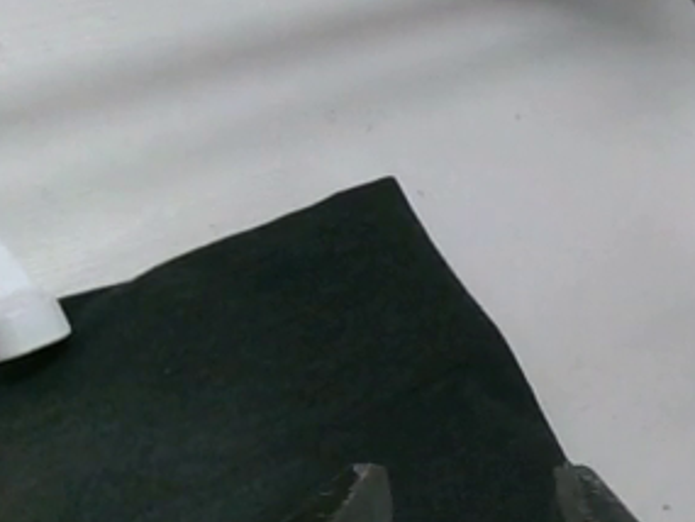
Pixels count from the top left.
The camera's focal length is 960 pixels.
Q: Depth to the spot at pixel [152, 354], please. In centimetres, please.
A: 34.7 centimetres
Q: Tell me the distance from the viewpoint to the spot at pixel [540, 423]. In centimetres, please.
A: 36.7 centimetres
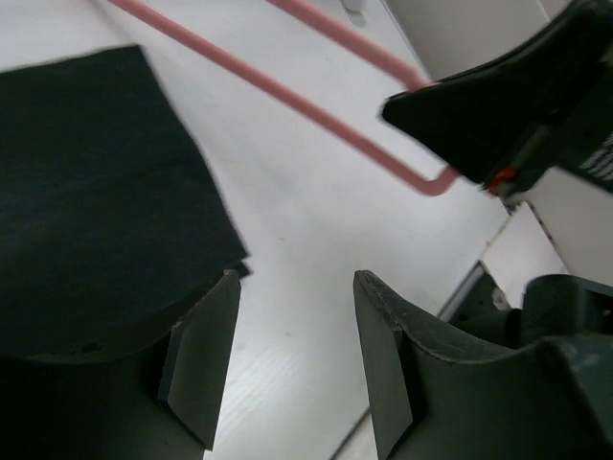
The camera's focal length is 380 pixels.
Q: Depth to the spot at pixel [99, 17], please. In centimetres, please.
A: 29.1 centimetres
Q: Tell me the distance from the viewpoint to the spot at pixel [342, 106]. In centimetres, please.
A: 42.1 centimetres
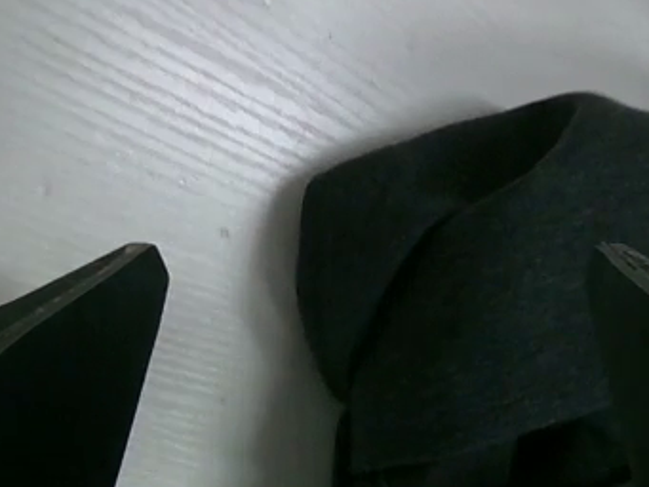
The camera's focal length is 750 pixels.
Q: Depth to the spot at pixel [438, 417], please. In centimetres, please.
A: 19.6 centimetres
Q: Tell me the distance from the viewpoint to the spot at pixel [366, 293]. In centimetres, please.
A: 20.7 centimetres
